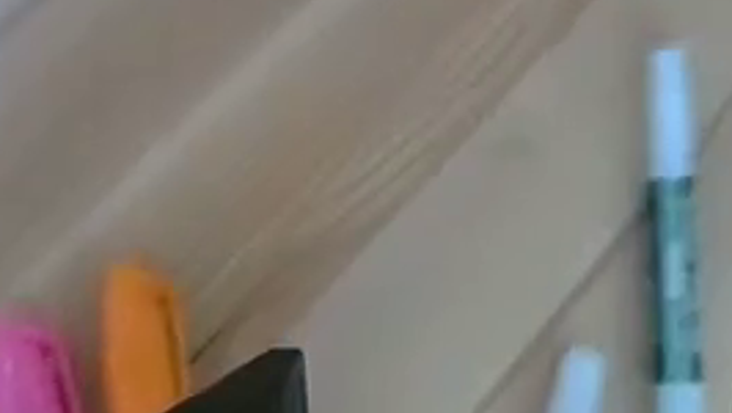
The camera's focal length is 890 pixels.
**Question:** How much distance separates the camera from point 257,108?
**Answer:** It's roughly 17.9 cm from the lens.

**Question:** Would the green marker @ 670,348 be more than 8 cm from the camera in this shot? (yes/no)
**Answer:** Yes

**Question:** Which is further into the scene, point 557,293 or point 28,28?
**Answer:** Point 557,293 lies farther out.

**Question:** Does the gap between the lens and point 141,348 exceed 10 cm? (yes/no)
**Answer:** Yes

